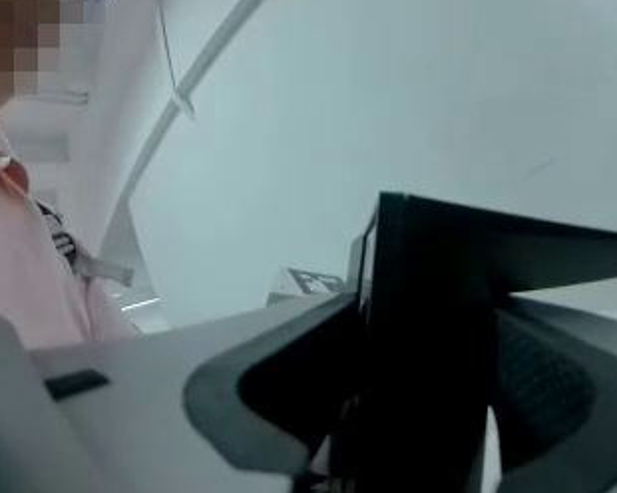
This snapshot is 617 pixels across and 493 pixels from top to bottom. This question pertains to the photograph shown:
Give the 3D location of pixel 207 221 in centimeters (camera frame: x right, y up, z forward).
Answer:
(-42.7, 9.2, 134.4)

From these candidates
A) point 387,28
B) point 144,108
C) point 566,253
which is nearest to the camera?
point 566,253

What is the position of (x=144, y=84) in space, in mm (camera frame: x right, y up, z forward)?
(-990, 821, 1556)

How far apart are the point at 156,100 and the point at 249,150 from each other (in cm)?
79.3

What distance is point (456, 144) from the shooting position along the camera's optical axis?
0.605 m

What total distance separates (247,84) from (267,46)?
16.0cm

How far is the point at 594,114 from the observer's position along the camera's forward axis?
1.257ft

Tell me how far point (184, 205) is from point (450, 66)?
130.7cm

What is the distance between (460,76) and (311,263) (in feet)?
2.299

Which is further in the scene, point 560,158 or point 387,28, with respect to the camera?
point 387,28

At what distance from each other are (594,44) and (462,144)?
38.8 centimetres

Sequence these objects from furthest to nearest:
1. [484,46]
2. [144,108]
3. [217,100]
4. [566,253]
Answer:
1. [144,108]
2. [217,100]
3. [484,46]
4. [566,253]

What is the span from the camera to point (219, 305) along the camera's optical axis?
4.655 ft

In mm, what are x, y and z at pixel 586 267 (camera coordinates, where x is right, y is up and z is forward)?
(103, -17, 87)

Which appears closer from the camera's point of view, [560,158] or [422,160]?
[560,158]

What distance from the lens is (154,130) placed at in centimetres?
150.7

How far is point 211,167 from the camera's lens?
4.125 feet

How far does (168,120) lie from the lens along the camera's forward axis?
57.37 inches

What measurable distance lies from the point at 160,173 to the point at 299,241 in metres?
1.028

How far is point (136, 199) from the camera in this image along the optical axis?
189.6cm

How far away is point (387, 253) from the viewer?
0.087 metres

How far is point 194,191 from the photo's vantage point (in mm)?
1385

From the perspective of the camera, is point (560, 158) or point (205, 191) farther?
point (205, 191)
